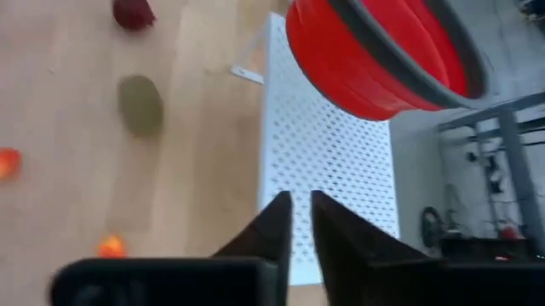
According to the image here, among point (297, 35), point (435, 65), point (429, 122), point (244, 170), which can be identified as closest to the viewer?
point (297, 35)

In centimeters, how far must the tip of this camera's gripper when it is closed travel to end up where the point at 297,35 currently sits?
16.5

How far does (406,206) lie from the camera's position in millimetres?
1945

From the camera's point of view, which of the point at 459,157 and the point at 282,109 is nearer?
the point at 282,109

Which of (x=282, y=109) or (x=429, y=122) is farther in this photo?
(x=429, y=122)

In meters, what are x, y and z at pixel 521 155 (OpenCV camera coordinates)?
(1.739, 0.006, 1.900)

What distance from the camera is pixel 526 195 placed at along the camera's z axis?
1.870 metres

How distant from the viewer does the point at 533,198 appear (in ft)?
6.043

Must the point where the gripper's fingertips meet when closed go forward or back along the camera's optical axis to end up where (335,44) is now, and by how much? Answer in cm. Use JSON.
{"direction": "forward", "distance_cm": 8.7}

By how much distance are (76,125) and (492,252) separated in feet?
8.156

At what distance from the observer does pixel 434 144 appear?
234.7 centimetres

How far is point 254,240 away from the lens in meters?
0.065

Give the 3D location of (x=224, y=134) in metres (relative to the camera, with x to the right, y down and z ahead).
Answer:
(-0.075, -0.030, 0.423)

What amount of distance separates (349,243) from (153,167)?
1.114 ft

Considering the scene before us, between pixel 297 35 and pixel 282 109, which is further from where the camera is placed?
pixel 282 109

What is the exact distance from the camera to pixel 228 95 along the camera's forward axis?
0.443 meters

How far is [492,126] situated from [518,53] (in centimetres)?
234.1

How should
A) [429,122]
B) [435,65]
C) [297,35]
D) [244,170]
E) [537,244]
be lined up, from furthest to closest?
1. [429,122]
2. [537,244]
3. [244,170]
4. [435,65]
5. [297,35]

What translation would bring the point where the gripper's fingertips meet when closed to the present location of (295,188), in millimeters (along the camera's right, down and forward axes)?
(14, 19, 192)

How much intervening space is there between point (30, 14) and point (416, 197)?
7.344ft

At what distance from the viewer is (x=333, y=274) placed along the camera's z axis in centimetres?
7.9

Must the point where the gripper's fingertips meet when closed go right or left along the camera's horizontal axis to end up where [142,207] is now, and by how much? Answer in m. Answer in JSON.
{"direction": "left", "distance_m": 0.172}

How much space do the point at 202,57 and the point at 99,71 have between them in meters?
0.147

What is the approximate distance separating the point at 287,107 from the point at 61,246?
11.31 inches

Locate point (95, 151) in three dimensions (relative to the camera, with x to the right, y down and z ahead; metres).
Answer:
(-0.212, -0.003, 0.325)

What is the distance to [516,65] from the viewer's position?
3.659 metres

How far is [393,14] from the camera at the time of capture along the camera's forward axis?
28.1 centimetres
